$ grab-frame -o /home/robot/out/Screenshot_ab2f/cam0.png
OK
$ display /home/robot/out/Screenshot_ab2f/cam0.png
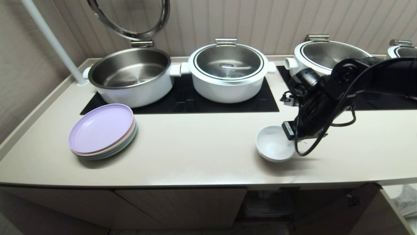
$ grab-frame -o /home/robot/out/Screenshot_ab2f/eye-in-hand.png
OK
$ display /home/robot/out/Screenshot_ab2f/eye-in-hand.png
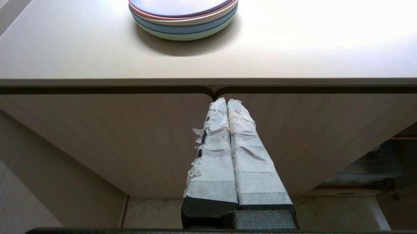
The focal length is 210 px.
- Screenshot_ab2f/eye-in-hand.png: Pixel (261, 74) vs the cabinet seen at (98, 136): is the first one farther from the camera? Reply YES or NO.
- NO
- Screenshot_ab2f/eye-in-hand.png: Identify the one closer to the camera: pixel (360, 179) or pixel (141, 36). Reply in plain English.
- Between pixel (360, 179) and pixel (141, 36), the lens is nearest to pixel (141, 36).
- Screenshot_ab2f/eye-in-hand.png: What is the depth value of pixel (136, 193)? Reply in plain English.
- The estimated depth of pixel (136, 193) from the camera is 88.0 cm.
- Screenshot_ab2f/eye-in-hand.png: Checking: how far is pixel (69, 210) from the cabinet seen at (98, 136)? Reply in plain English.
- distance from pixel (69, 210) to the cabinet seen at (98, 136) is roughly 30.8 cm
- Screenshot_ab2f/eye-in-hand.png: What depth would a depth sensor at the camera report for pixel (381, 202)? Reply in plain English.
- Pixel (381, 202) is at a depth of 89.6 cm.
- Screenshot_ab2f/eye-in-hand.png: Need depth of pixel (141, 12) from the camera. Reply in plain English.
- The depth of pixel (141, 12) is 29.1 cm.
